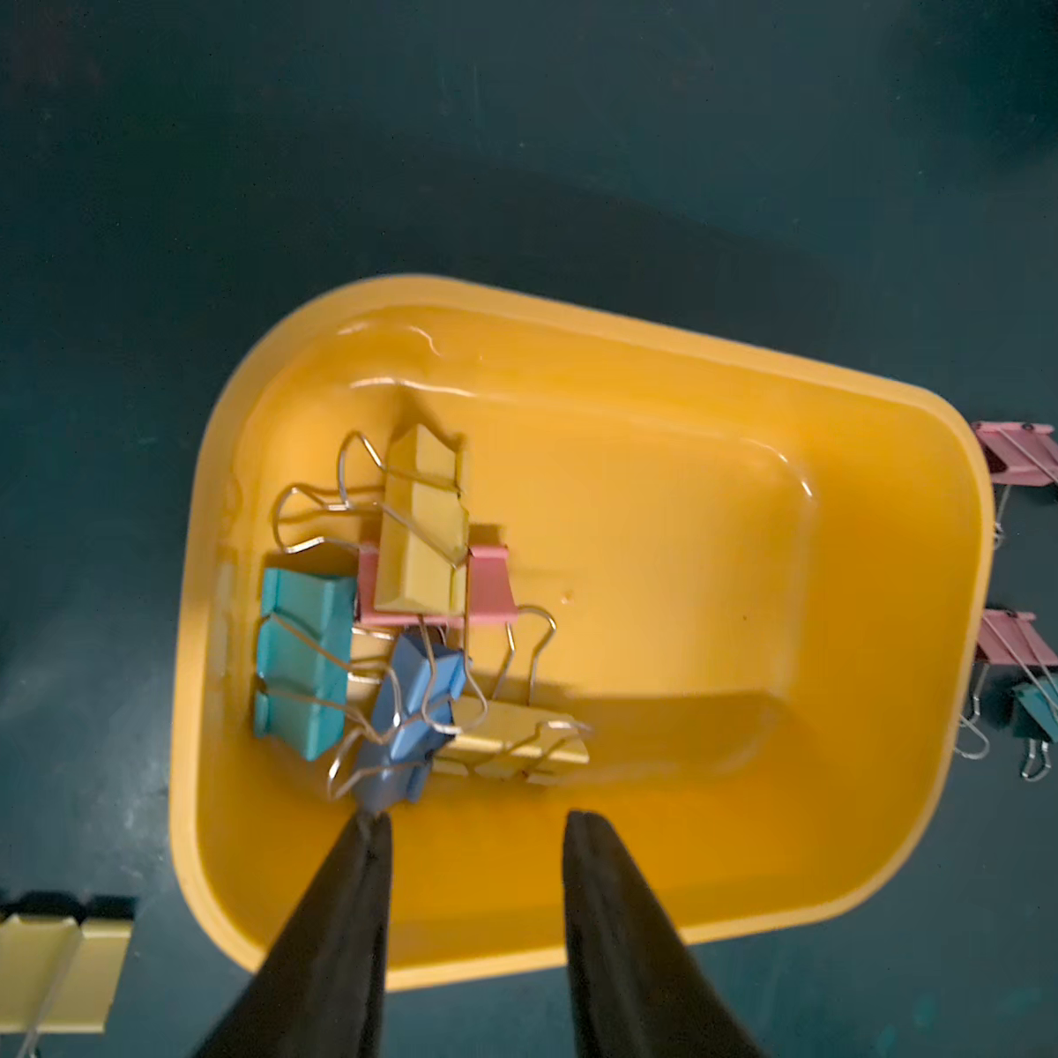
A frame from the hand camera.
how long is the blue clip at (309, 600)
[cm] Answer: approximately 5.0 centimetres
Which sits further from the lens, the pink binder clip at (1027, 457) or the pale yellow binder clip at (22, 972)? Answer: the pink binder clip
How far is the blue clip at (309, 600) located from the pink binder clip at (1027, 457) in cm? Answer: approximately 32.1 centimetres
